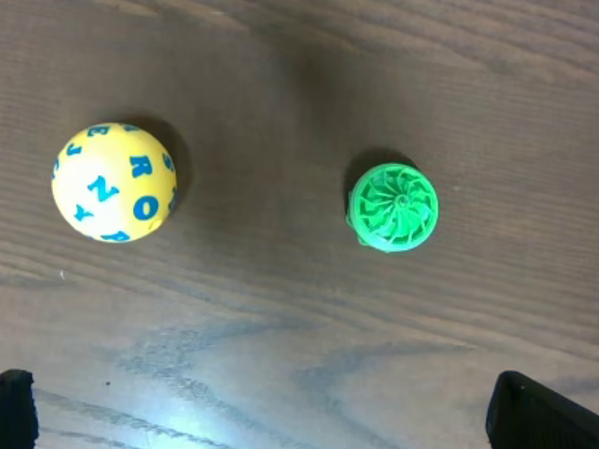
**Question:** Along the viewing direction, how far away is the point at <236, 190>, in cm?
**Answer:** 29.8 cm

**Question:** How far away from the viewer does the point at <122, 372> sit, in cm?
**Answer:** 27.6 cm

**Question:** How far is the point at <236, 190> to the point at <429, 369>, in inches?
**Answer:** 6.4 in

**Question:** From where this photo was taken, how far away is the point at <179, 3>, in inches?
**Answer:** 12.2 in

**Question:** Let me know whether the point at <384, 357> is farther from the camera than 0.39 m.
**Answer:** nope

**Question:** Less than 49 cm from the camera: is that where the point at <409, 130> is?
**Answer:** yep

